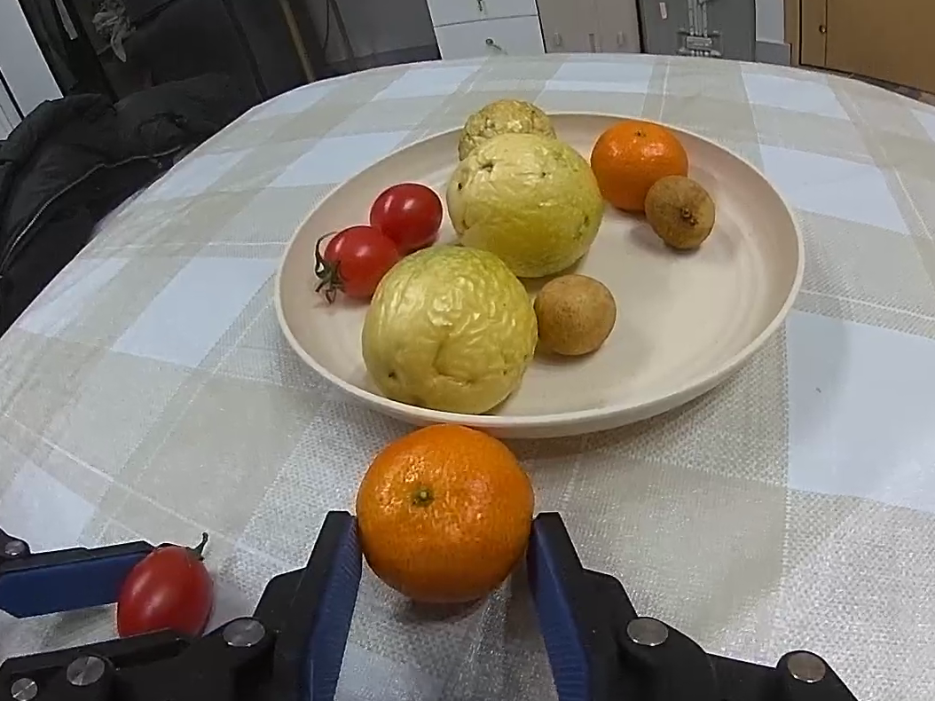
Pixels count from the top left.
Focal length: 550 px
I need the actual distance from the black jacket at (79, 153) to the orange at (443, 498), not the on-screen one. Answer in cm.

Approximately 86.6 cm.

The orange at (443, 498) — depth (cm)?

Approximately 11.8 cm.

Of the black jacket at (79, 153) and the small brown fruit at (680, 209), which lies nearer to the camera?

The small brown fruit.

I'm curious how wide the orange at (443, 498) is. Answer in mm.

Approximately 41 mm.

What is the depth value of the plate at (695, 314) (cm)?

Approximately 18.4 cm.

